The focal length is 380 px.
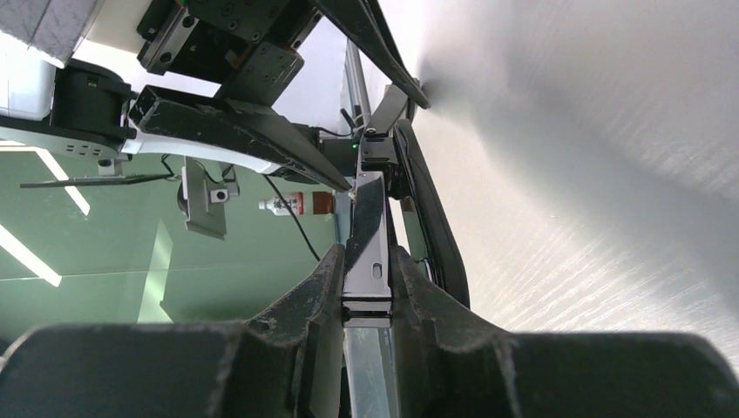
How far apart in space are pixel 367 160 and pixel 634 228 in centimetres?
12.1

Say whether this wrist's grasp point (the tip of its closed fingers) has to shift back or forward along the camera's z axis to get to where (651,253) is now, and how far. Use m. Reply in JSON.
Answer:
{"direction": "back", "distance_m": 0.027}

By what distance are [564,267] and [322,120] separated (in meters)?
0.84

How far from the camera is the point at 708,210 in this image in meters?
0.10

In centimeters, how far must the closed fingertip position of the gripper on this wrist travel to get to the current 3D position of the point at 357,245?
0.9

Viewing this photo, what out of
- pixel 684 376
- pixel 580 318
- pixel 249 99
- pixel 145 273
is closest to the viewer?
pixel 684 376

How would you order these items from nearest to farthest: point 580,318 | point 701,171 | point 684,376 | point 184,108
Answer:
point 684,376 < point 701,171 < point 580,318 < point 184,108

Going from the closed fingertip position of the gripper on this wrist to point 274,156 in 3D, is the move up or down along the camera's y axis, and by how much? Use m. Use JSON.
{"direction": "up", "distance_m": 0.047}

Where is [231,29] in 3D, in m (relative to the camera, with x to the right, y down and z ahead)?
(-0.067, -0.086, 0.176)

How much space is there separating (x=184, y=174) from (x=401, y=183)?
2.839ft

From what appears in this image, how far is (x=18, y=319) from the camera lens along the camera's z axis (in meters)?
2.04

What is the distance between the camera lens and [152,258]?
1.97 metres

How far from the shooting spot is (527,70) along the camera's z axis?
0.611 ft

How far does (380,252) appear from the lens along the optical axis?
5.37 inches

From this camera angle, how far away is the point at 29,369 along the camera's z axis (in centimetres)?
3.1

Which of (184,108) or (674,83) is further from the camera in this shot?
(184,108)

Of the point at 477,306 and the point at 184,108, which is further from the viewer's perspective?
the point at 477,306

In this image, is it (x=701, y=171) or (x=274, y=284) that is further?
(x=274, y=284)

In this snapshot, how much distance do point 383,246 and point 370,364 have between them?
511 millimetres

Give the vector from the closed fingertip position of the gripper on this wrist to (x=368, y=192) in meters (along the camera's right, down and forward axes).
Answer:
(0.000, -0.025, 0.024)

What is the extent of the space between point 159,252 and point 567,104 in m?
2.18

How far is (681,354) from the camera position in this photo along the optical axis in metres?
0.03

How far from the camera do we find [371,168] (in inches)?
7.61

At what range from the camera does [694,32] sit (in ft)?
0.35

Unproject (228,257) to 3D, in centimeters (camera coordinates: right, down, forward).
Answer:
(-78.2, 26.0, 202.7)

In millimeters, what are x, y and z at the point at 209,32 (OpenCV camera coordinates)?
(-81, -88, 185)

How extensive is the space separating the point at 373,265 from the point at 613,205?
0.299 feet
